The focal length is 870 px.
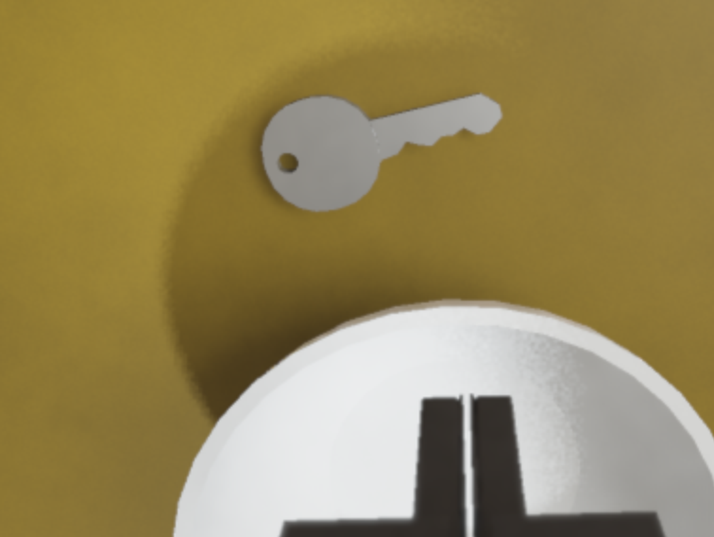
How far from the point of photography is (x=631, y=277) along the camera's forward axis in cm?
17.1

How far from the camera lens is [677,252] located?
0.169 meters

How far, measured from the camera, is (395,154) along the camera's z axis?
0.538ft

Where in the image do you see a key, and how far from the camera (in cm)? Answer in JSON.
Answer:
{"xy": [356, 142], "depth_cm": 16.3}

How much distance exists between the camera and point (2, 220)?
17.7cm

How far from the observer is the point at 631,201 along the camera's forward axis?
6.53 inches

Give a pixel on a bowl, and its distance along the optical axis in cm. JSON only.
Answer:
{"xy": [369, 441], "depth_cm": 18.4}

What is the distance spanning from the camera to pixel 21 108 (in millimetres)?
169

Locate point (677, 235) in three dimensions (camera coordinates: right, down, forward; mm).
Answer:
(64, -6, 168)

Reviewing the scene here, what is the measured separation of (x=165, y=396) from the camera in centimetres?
18.8

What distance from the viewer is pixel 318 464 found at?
0.185 metres
